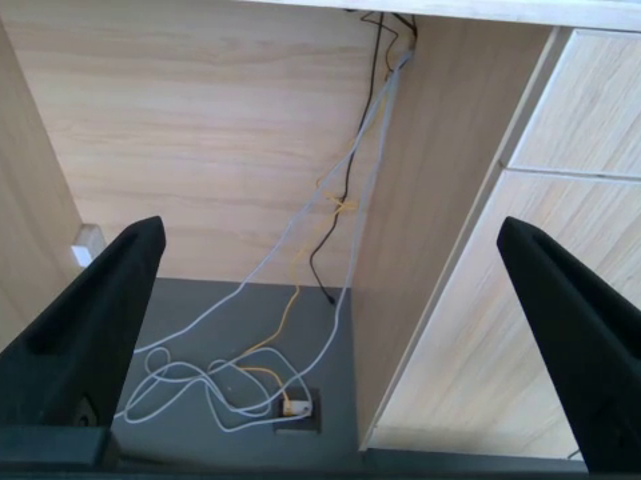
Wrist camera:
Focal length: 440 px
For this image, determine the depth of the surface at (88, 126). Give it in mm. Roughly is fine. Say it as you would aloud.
Nine hundred thirty-nine millimetres.

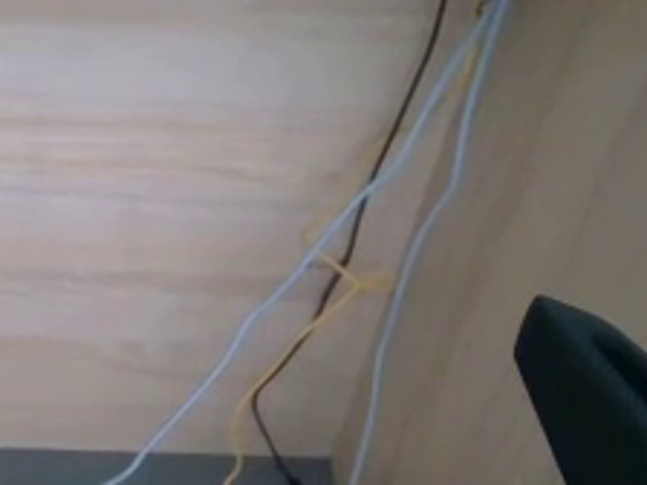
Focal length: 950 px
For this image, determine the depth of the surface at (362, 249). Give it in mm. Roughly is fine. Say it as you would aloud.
One thousand eighty-three millimetres.

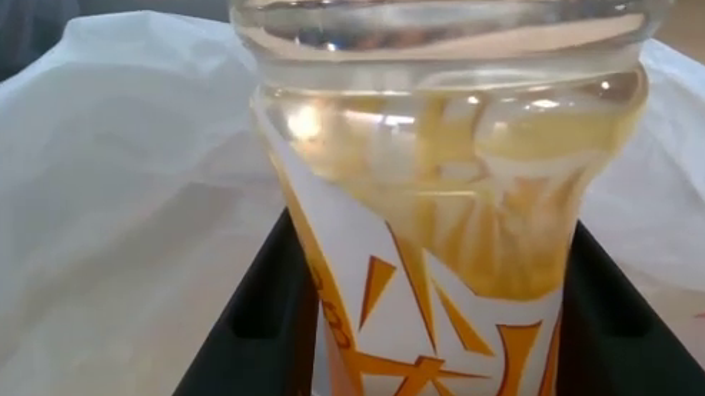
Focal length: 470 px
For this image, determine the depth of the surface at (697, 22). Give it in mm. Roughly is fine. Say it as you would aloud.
Two hundred ninety-two millimetres.

